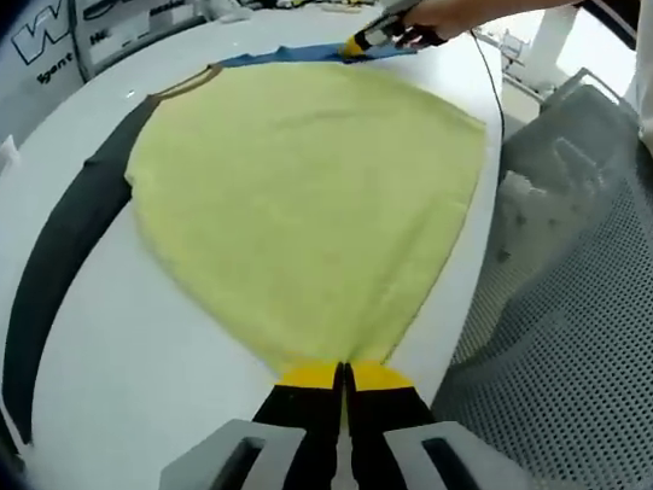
As seen in the photo, which lies farther from the camera: the long-sleeved shirt near <304, 187> or the spot at <423, 156>?
I'd go with the spot at <423, 156>.
Does the spot at <471, 89> or the spot at <312, 359> sit farther from the camera?
That would be the spot at <471, 89>.
Distance of the spot at <471, 89> relative to the long-sleeved shirt near <304, 187>? Round it.
Roughly 41 cm in a straight line.
What's the range from the camera to the spot at <270, 38>? Round it.
45 cm.
How far do you reckon the spot at <270, 38> is from the spot at <423, 156>? Round it.
Around 51 cm, point to point.
Estimate the camera's range to the spot at <470, 228>. Round it.
I'd estimate 18 cm.
Please give distance of the spot at <312, 359> from the spot at <159, 330>. Round it.
I get 9 cm.
